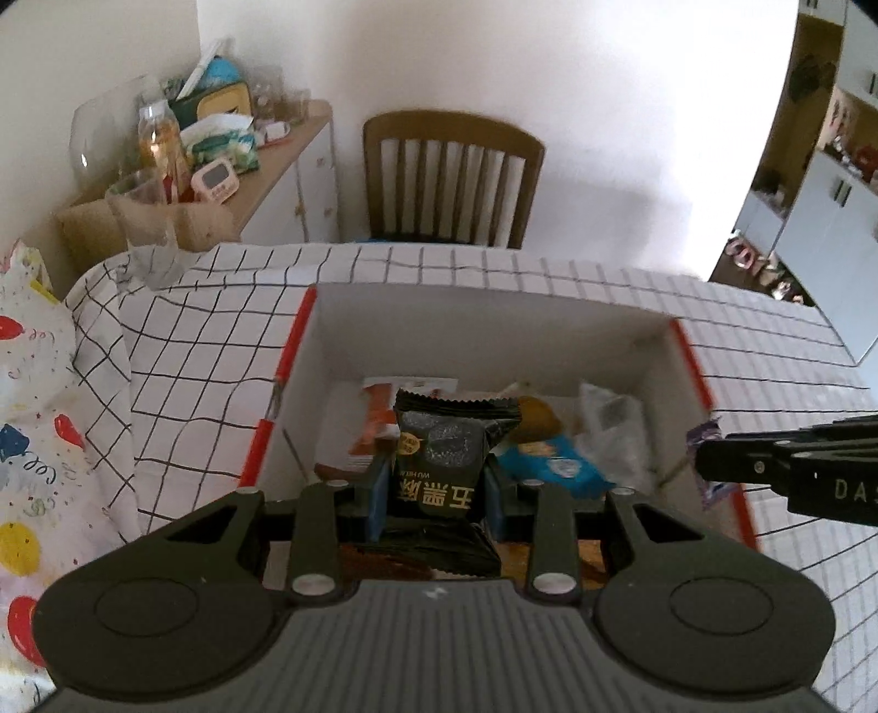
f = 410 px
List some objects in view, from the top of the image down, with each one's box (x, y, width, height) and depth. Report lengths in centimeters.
- clear drinking glass: [286, 89, 25, 37], 78.1 cm
- plastic bottle: [138, 99, 53, 104], 40.8 cm
- wooden chair: [363, 110, 182, 139], 87.0 cm
- white digital timer: [192, 157, 48, 46], 49.3 cm
- clear drinking glass: [105, 167, 88, 123], 36.0 cm
- white cardboard box: [241, 284, 512, 261], 30.5 cm
- clear plastic packet: [574, 382, 82, 112], 29.4 cm
- blue snack packet: [498, 435, 116, 64], 24.4 cm

